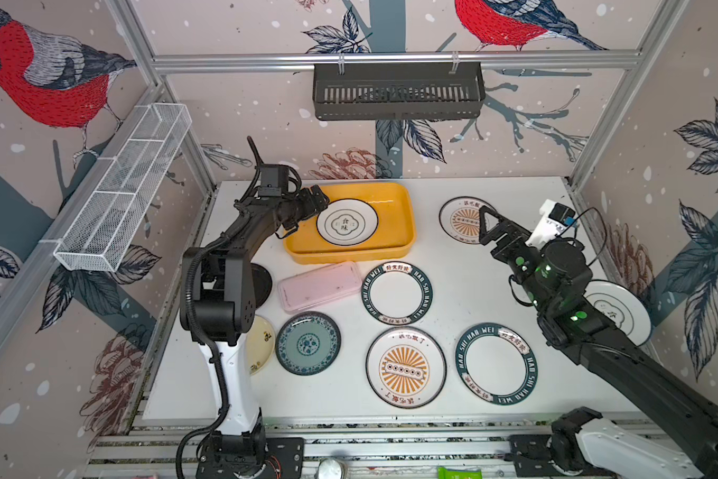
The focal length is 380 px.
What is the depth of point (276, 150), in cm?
117.8
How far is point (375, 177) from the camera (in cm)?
125.8
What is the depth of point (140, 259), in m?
0.927
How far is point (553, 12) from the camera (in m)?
0.884
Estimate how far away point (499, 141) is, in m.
1.166
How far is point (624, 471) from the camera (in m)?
0.560
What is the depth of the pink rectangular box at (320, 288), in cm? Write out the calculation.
Real size ≈ 20.7 cm
Opposite edges: (280, 302), (359, 273)
Size in pixels = √((359 − 280)² + (302 − 273)²) = 84 px
Depth = focal length × real size ÷ size in pixels = 380 × 20.7 ÷ 84 = 93.6 cm
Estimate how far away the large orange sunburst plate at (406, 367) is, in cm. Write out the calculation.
Real size ≈ 17.8 cm
Opposite edges: (365, 367), (446, 367)
Size in pixels = 446 − 365 = 81 px
Depth = focal length × real size ÷ size in pixels = 380 × 17.8 ÷ 81 = 83.5 cm
